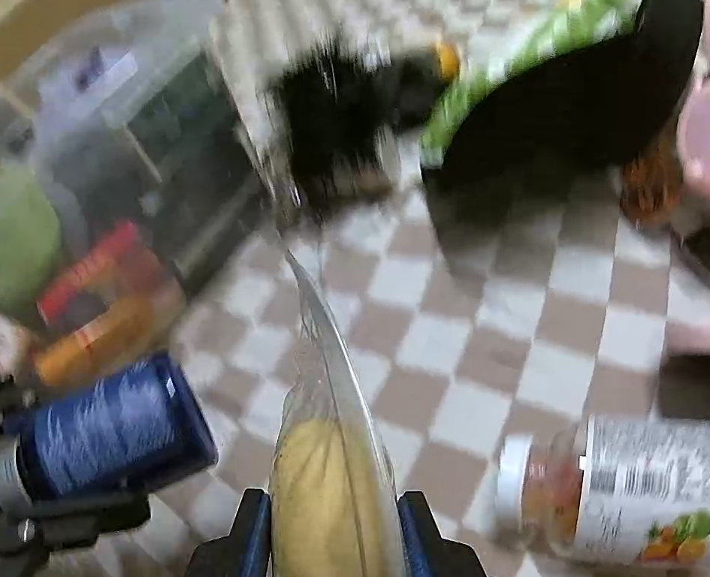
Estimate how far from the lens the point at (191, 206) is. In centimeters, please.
33.4 cm
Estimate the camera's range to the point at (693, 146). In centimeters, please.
20.5 cm
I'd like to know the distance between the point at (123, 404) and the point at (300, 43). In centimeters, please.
56.1 cm
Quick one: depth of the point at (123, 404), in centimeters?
14.0 cm
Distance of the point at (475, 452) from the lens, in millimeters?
230 mm
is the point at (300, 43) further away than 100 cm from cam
no
